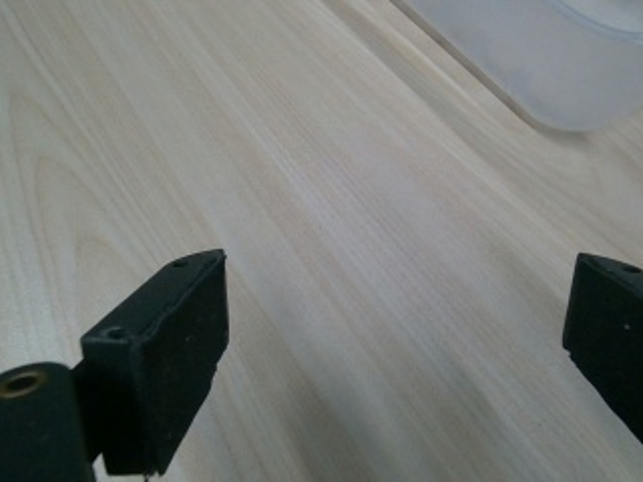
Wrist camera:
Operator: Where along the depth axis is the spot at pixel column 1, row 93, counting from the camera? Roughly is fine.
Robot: roughly 19 cm
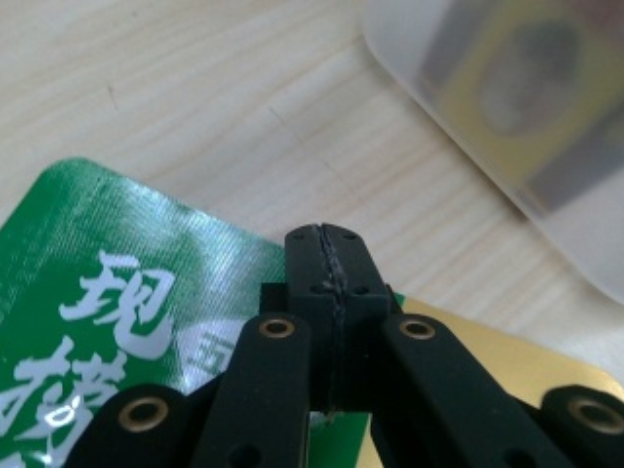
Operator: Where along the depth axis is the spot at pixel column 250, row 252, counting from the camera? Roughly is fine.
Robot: roughly 10 cm
